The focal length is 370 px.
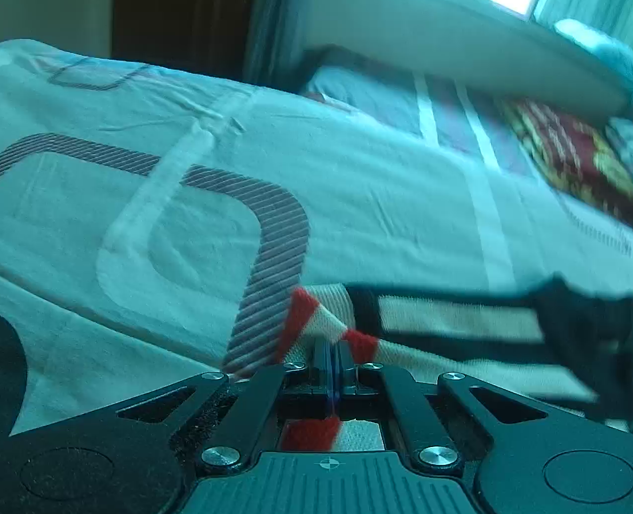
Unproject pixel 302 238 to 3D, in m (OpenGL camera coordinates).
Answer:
(-0.007, 0.010, -0.199)

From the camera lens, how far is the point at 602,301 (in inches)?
8.35

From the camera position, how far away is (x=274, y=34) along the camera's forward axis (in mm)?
1364

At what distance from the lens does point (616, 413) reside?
5.90 inches

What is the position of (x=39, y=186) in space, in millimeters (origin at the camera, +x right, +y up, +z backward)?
(-173, 44, -181)

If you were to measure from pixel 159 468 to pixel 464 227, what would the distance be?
0.233 metres

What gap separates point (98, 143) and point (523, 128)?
55.57 inches

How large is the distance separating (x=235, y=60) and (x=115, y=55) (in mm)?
745

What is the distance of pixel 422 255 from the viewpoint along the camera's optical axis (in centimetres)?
21.1

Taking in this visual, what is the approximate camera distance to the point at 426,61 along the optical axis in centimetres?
145.5

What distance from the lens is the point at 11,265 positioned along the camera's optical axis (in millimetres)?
144

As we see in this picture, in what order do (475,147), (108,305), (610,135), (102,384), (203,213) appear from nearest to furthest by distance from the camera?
(102,384), (108,305), (203,213), (475,147), (610,135)

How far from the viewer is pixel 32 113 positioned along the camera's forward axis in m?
0.227

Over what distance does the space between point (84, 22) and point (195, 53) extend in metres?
0.677

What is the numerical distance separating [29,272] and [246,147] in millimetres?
162

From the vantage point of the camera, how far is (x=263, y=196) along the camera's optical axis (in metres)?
0.214

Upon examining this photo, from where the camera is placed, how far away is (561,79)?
1343 mm

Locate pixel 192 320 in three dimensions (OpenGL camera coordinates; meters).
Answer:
(-0.057, -0.029, -0.162)

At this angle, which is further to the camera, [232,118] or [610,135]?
[610,135]

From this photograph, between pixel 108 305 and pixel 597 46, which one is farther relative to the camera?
pixel 597 46

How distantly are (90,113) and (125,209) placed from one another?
0.129 metres

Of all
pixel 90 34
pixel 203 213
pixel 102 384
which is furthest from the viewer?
pixel 90 34

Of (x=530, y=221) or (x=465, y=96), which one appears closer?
(x=530, y=221)
